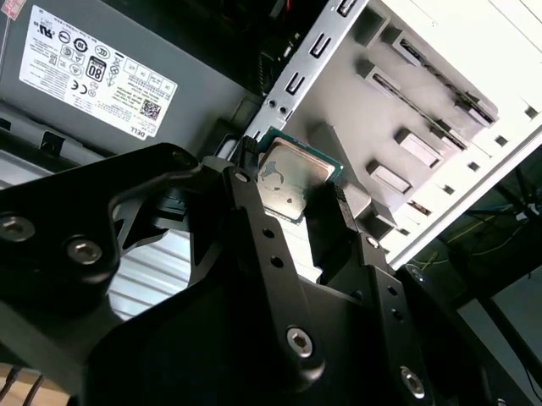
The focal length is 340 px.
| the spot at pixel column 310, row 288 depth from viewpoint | 8.7 centimeters |
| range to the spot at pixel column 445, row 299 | 10.9 centimeters |
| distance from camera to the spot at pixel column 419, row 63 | 31.1 centimeters |
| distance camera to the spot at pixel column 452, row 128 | 37.1 centimeters |
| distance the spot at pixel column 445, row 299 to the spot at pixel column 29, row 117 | 22.9 centimeters |
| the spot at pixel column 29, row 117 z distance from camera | 19.3 centimeters |
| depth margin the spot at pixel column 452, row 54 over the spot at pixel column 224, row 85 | 14.6 centimeters |
